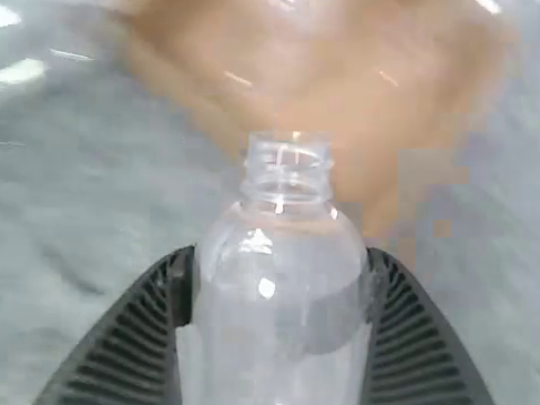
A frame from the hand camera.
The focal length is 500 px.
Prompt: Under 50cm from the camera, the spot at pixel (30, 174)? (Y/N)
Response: Y

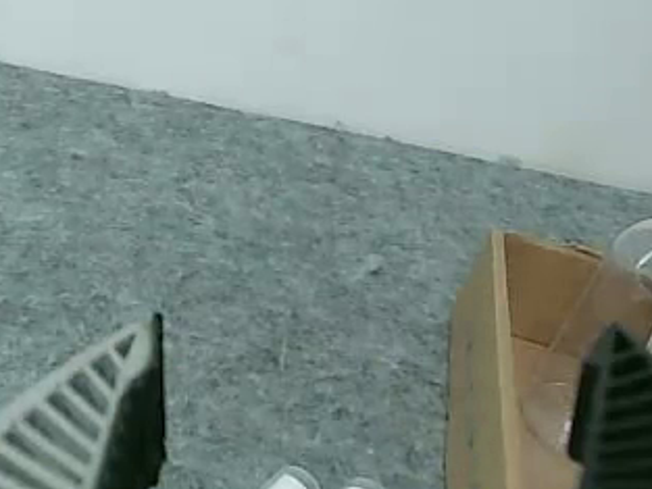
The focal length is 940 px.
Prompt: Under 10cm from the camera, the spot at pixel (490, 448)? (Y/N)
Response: N

